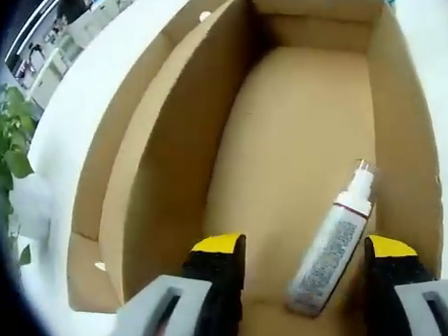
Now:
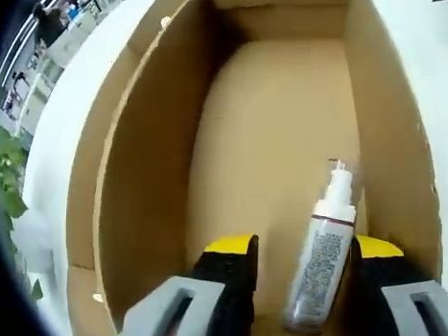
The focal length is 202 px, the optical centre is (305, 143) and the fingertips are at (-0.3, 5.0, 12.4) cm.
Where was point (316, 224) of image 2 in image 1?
[335, 211]
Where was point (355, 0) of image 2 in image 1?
[383, 21]
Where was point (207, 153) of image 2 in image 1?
[235, 144]
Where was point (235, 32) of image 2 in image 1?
[268, 36]
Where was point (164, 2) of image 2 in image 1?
out of view
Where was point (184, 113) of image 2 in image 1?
[219, 104]
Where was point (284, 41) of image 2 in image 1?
[313, 50]
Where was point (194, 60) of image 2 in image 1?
[232, 58]
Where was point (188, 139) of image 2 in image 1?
[218, 129]
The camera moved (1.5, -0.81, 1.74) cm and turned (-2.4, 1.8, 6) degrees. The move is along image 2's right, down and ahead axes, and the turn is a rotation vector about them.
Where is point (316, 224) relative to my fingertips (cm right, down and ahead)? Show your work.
Same point in image 1: (335, 211)
Lens distortion: small
Without the rotation = (335, 211) rotated by (2.4, -1.8, -6) degrees = (335, 198)
Shift in y = 198 - 224 = -26 px
Pixels from centre = 198 - 143 = 55 px
Depth = (focal length * move down - pixels from centre * move ahead) / shift = (202 * (-0.81) - 55 * 1.74) / (-26) = (-163.62 - 95.7) / (-26) = -259.32 / (-26) = 10.0 cm
Right of the camera ~ 0.6 cm
Down from the camera ~ 4.3 cm
Offset = (right, down, depth) - fingertips = (0.6, 4.3, 10.0) - (-0.3, 5.0, 12.4) = (0.9, -0.7, -2.4) cm
Between the fingers? yes
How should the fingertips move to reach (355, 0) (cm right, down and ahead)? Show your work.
Same point in image 1: (383, 21)
Lens distortion: too large to triangulate
Depth by eye ~ 14.7 cm
Right of the camera ~ 4.6 cm
Down from the camera ~ -13.1 cm
Offset = (right, down, depth) - fingertips = (4.6, -13.1, 14.7) - (-0.3, 5.0, 12.4) = (4.9, -18.1, 2.3) cm
Between the fingers? no
